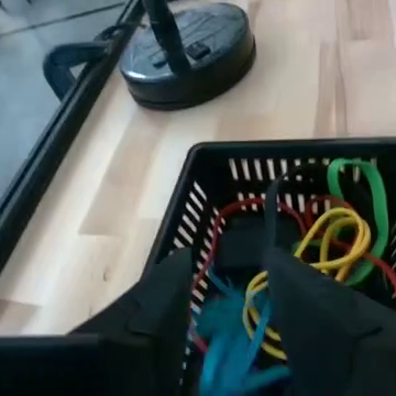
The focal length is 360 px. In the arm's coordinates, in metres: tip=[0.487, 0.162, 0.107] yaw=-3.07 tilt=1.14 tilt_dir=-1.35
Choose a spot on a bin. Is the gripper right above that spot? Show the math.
Bin: pixel (305, 148)
Going straight down, the gripper lands at: (265, 337)
Offset right in the image ≈ 0.035 m
Offset up in the image ≈ 0.075 m
Image right, in the arm's axes = (cos(yaw), sin(yaw)) = (cos(-3.07), sin(-3.07)) = (-0.997, -0.072)
Image up, in the arm's axes = (-sin(yaw), cos(yaw)) = (0.072, -0.997)
Move = offset right · image right + offset up · image up = 0.035 · (-0.997, -0.072) + 0.075 · (0.072, -0.997) = (-0.029, -0.077) m
Target = tip + move = (0.487, 0.162) + (-0.029, -0.077) = (0.458, 0.085) m
Length of the move = √((-0.029)² + (-0.077)²) = 0.082 m
Lined up (within 0.02 m)? 0.082 ≥ 0.02, so no
